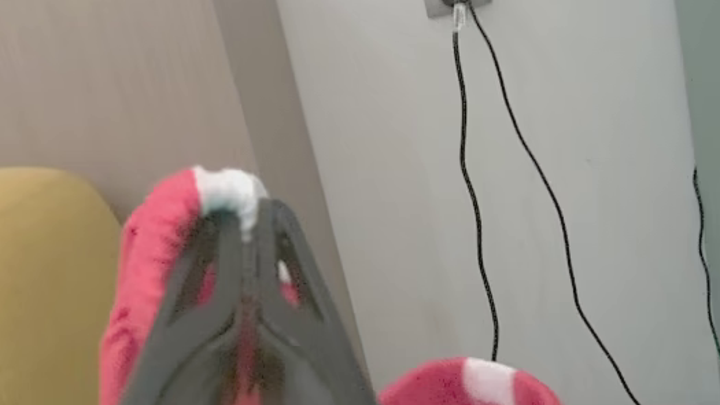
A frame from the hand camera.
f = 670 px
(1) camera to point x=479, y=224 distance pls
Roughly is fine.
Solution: About 109 centimeters.
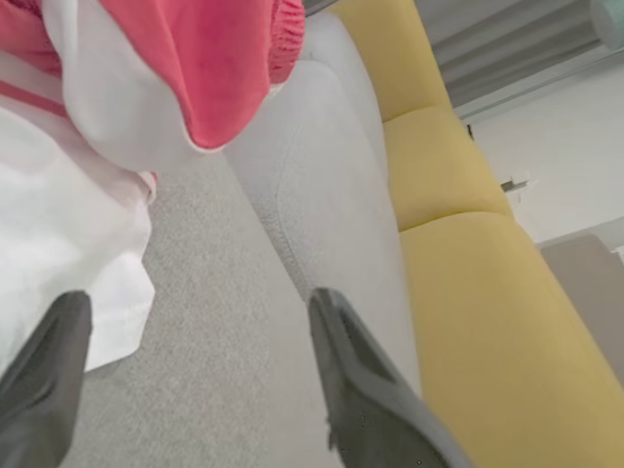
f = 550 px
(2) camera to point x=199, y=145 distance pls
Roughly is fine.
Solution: About 16 centimeters.
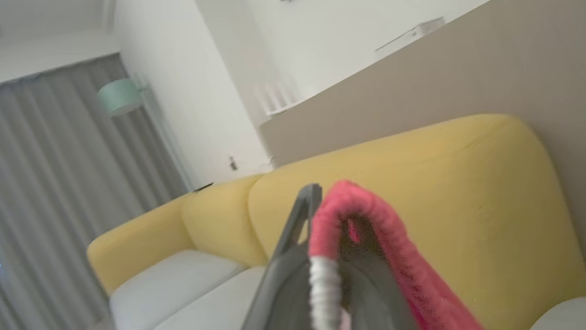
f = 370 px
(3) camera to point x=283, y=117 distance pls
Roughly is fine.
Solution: About 170 centimeters.
